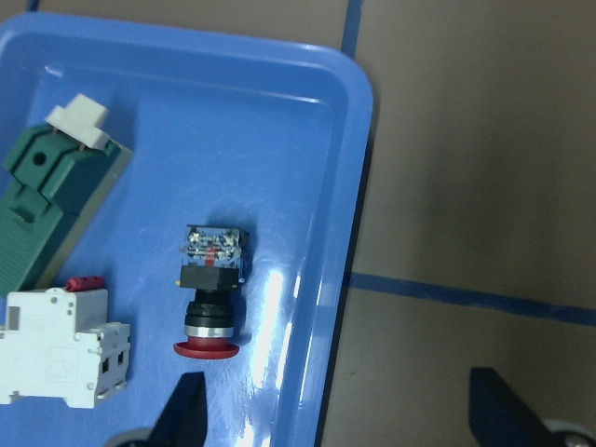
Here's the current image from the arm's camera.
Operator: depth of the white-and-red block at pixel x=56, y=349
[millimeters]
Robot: About 256 millimeters
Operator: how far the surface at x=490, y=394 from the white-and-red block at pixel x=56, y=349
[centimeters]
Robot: About 23.9 centimeters
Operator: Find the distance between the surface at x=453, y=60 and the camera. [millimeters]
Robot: About 280 millimeters
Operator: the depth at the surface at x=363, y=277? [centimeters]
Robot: About 27.5 centimeters
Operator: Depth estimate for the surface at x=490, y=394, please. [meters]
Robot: About 0.129 meters
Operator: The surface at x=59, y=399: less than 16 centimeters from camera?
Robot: No
